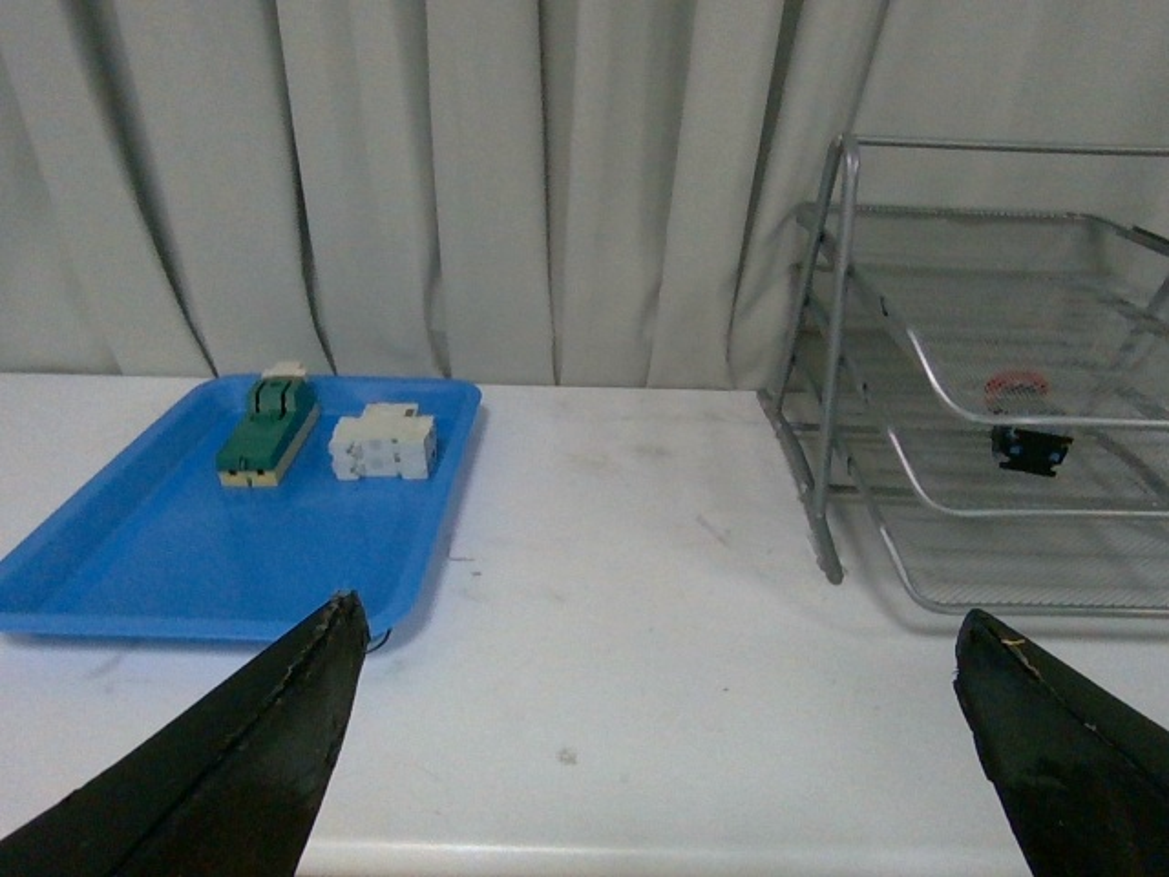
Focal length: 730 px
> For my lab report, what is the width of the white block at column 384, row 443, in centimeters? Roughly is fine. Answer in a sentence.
To fit around the white block at column 384, row 443, the fingers should spread 8 cm.
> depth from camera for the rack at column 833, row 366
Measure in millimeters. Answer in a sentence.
In this image, the depth of the rack at column 833, row 366 is roughly 494 mm.
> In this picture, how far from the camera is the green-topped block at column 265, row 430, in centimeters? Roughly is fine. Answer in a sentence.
The depth of the green-topped block at column 265, row 430 is 59 cm.
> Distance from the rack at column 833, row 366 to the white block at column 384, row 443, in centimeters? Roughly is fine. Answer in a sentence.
The distance from the white block at column 384, row 443 to the rack at column 833, row 366 is 34 cm.
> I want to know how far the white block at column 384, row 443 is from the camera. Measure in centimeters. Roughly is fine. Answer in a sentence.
The depth of the white block at column 384, row 443 is 57 cm.
